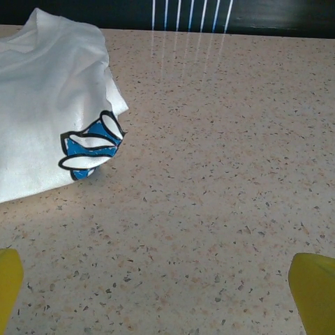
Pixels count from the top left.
What lateral offset do the fingertips have to make up to be aligned with the shirt at (x=5, y=133), in millimeters? Roughly is fine.
Answer:
96 mm to the left
Along the approach axis only, how far from the fingertips to the shirt at (x=5, y=133), in millimeters? Roughly is fine.
Answer:
95 mm
